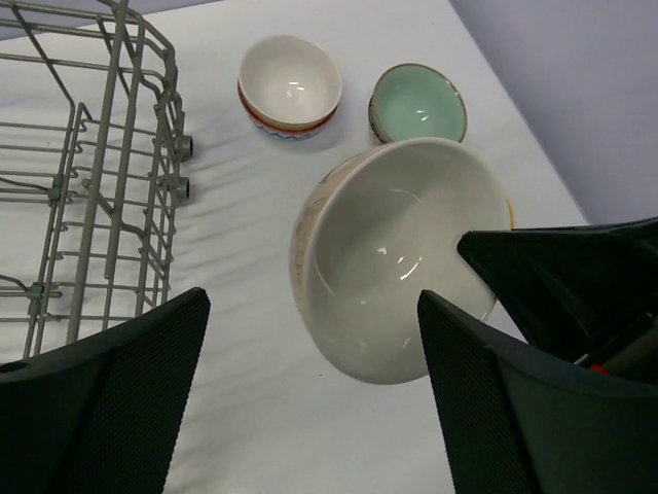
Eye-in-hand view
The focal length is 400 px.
sensor-to-spot at (195, 346) distance - 5 inches
far object the spot at (538, 243) vs the spot at (29, 166) - the spot at (29, 166)
nearer to lens (the spot at (211, 68) / the spot at (157, 473)) - the spot at (157, 473)
the spot at (62, 57)–the spot at (323, 102) distance - 12 inches
the spot at (62, 57) depth (from camera) - 18 inches
the spot at (323, 102) depth (from camera) - 19 inches
